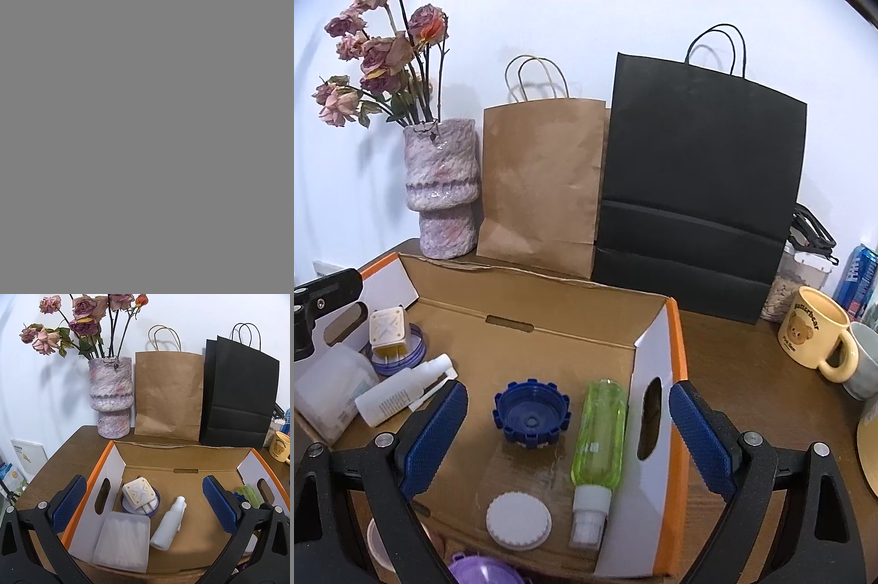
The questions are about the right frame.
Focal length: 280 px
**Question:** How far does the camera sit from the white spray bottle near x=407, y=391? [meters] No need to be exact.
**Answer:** ~0.18 m

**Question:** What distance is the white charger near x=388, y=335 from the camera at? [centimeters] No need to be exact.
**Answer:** ~21 cm

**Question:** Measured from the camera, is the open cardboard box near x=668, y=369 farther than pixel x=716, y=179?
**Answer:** no

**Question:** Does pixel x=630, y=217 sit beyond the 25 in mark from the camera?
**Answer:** no

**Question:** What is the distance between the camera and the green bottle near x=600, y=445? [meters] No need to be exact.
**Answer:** ~0.15 m

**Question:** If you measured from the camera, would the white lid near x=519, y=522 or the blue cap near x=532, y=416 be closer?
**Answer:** the white lid

